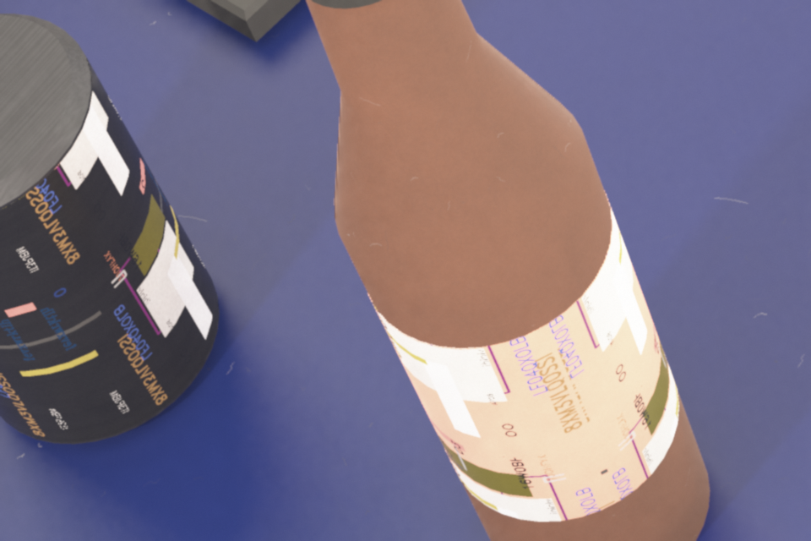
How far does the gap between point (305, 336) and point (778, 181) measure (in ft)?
0.47

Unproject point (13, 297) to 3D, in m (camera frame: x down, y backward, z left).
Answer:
(0.007, -0.728, 0.105)

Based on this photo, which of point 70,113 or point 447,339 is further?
point 70,113

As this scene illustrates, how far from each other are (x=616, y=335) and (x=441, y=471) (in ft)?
0.40

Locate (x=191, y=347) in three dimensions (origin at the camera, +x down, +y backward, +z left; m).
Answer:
(0.022, -0.778, 0.061)

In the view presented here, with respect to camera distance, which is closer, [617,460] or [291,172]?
[617,460]

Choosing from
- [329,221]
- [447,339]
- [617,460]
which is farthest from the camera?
[329,221]

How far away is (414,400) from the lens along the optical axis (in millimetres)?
762

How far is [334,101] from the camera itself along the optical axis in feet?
2.76

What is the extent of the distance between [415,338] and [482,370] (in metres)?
0.02

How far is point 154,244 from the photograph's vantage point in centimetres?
75.2

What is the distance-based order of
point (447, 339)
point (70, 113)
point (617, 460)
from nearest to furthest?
point (447, 339)
point (617, 460)
point (70, 113)

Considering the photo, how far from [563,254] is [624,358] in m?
0.05

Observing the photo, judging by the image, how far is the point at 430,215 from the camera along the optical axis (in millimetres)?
592

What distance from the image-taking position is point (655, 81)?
808 millimetres

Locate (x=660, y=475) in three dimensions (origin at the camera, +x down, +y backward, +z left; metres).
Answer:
(0.051, -0.680, -0.063)

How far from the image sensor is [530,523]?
680 mm

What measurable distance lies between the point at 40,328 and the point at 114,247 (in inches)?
1.19

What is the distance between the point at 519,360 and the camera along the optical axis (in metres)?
0.62

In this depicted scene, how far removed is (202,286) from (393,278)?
18.6 cm

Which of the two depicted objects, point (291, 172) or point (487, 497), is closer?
point (487, 497)

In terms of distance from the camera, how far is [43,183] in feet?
2.31

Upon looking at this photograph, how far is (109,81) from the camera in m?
0.87
